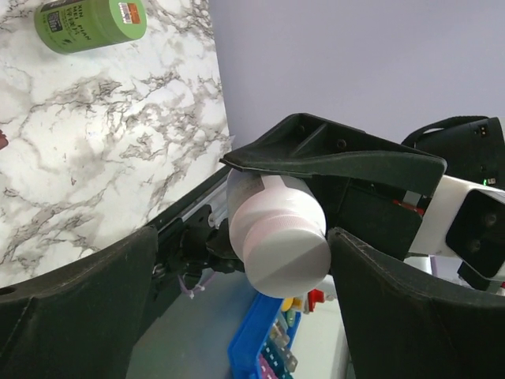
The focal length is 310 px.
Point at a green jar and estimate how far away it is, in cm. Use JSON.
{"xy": [69, 25], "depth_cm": 30.5}
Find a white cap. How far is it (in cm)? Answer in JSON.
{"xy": [286, 249], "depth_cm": 13.4}
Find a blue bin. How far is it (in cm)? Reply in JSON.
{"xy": [246, 345], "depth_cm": 74.4}
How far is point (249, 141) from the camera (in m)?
0.77
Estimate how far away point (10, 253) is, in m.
0.31
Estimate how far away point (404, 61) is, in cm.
58.8
